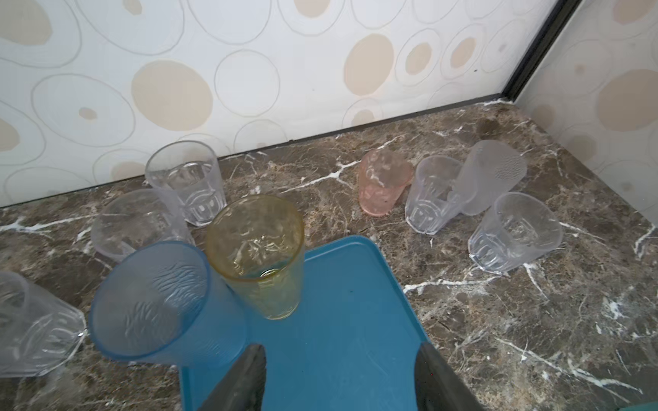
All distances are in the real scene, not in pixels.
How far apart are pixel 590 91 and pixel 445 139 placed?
0.326 meters

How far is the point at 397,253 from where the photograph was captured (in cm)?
38.1

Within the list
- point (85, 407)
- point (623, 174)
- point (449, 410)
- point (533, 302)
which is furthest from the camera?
point (623, 174)

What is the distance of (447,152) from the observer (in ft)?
1.676

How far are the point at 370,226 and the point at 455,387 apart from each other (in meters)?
0.340

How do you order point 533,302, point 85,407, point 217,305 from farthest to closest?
point 533,302, point 85,407, point 217,305

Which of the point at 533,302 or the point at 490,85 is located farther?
the point at 490,85

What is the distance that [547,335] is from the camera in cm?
32.2

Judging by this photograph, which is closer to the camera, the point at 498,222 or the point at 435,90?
the point at 498,222

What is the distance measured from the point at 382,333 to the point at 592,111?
25.28 inches

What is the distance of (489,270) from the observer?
36.6 centimetres

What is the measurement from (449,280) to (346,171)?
237mm

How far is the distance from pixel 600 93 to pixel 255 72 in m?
0.686

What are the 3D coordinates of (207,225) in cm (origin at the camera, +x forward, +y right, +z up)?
(39.5, -18.3, -2.9)

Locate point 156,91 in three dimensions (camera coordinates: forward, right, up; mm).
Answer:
(393, -252, 155)

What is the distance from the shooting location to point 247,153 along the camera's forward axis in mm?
506

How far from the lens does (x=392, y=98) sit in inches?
22.36

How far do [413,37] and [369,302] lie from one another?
0.448 metres

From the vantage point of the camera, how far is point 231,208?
0.794 ft

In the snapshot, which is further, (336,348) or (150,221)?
(150,221)

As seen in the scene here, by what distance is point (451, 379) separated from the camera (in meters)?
0.072

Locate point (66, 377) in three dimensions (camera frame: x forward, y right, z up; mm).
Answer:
(284, -283, -174)

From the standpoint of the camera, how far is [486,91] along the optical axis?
65.4 centimetres
